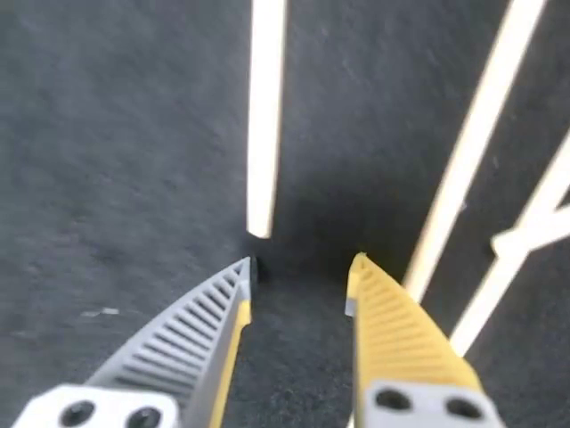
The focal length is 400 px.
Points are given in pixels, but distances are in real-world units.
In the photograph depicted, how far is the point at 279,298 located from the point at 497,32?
0.305 feet

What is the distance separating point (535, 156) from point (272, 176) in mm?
71

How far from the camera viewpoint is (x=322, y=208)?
0.380 feet

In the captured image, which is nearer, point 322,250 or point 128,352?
point 128,352

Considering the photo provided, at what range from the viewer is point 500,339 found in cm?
13.3

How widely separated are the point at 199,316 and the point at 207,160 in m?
0.041

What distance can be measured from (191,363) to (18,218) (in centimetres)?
7.2

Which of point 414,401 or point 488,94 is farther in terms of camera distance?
point 488,94

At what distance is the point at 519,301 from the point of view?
12.7 cm

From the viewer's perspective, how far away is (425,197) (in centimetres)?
11.5

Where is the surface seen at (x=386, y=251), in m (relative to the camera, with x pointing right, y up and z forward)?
(0.033, -0.013, 0.121)

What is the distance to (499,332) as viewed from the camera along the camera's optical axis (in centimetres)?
13.2

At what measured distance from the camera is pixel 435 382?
0.256ft

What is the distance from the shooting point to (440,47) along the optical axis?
10.0 centimetres

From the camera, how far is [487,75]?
0.102 meters

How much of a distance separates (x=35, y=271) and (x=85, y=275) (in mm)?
15

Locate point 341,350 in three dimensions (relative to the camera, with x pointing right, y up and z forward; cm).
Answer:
(2.2, -4.7, 13.5)

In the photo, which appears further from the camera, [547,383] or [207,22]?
[547,383]

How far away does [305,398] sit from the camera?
14.3 centimetres

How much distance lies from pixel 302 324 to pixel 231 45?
0.282 feet

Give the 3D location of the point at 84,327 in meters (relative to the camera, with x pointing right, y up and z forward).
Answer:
(-0.062, -0.039, 0.132)
